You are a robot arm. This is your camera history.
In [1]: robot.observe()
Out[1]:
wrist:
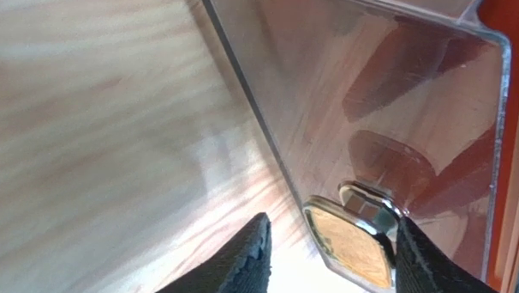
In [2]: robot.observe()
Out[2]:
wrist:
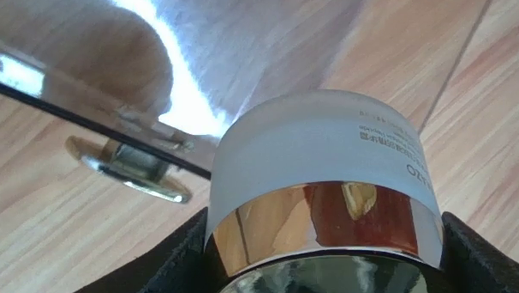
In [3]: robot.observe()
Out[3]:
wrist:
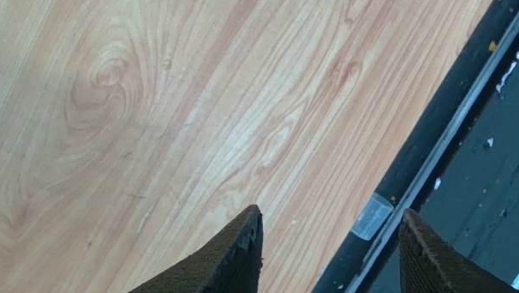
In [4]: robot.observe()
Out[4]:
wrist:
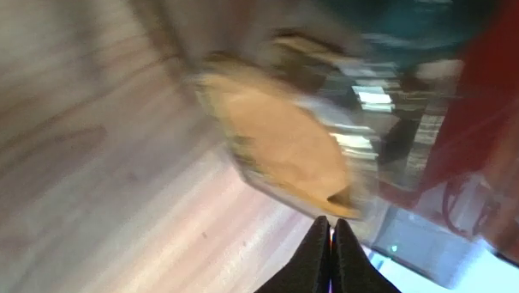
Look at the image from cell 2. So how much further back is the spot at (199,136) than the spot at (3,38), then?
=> 4.3cm.
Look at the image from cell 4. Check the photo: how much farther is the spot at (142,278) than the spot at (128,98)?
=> 3.9cm.
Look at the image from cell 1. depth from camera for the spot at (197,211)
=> 15.8cm.
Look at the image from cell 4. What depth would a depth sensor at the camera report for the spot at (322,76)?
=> 10.7cm.
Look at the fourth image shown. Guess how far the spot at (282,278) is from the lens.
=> 9.9cm.
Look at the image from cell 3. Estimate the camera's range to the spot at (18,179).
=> 27.2cm.
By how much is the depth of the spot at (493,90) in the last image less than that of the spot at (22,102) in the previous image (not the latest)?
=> 17.0cm.
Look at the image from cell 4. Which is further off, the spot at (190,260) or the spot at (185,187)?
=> The spot at (190,260).
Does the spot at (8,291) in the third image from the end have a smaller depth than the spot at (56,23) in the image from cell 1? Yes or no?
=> No.
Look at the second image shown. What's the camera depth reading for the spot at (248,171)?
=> 12.3cm.
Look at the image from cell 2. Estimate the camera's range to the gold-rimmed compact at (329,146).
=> 11.9cm.
